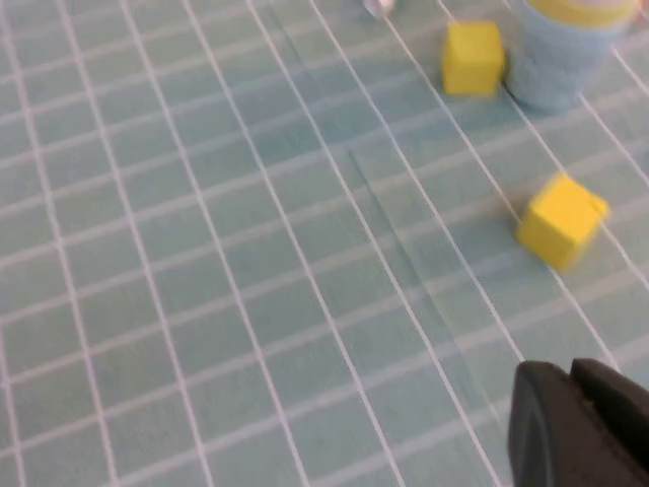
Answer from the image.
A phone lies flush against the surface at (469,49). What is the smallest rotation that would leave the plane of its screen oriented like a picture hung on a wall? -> 84°.
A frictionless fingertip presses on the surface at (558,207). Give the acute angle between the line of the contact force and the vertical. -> 1°.
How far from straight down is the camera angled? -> 29°.
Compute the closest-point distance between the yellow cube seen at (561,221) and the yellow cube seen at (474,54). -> 10 cm.
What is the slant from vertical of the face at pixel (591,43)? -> 4°.
